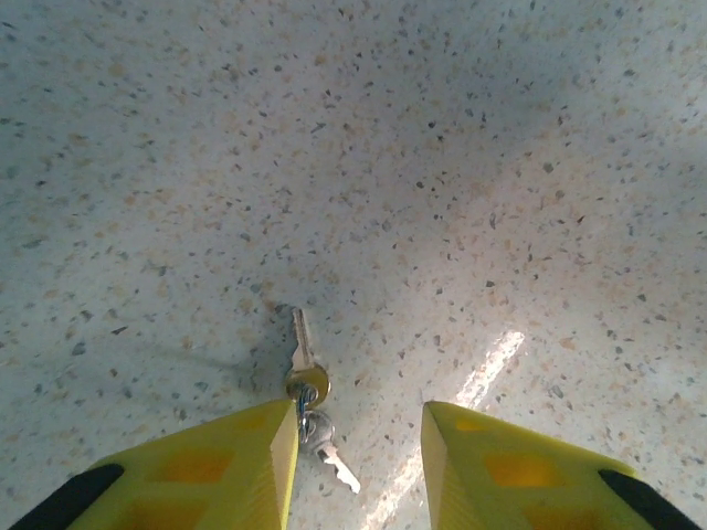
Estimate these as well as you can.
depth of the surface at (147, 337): 126 millimeters
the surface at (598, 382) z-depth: 148 millimeters
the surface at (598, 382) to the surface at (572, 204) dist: 62 millimeters
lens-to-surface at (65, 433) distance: 121 millimeters
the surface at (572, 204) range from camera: 150 millimeters
